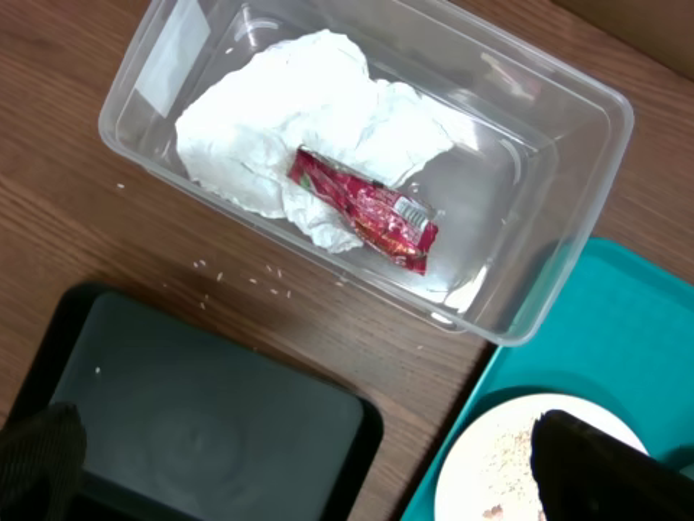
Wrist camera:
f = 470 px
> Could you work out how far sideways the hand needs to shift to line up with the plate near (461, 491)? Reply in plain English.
Just about 12.5 cm right.
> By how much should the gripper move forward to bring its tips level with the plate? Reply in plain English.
Estimated 19.7 cm.
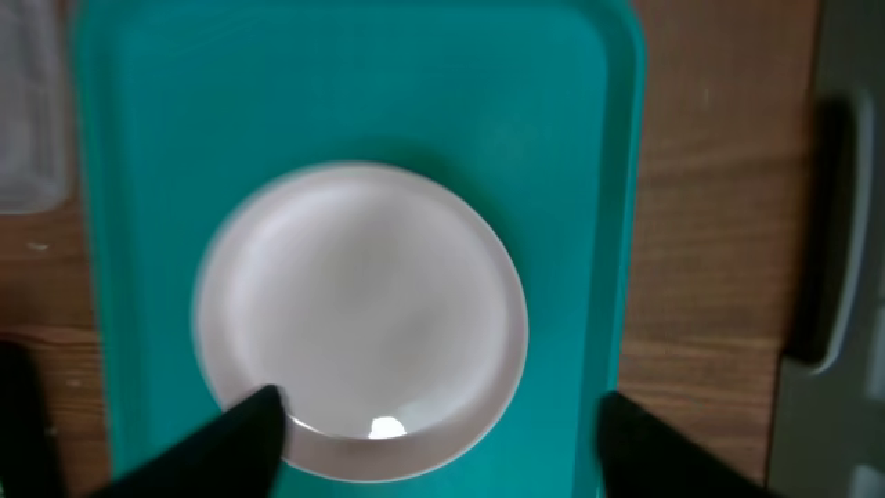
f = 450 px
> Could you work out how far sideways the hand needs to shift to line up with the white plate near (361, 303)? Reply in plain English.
Just about 5.0 cm left.
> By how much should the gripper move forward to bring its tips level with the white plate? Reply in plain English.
Estimated 15.7 cm.
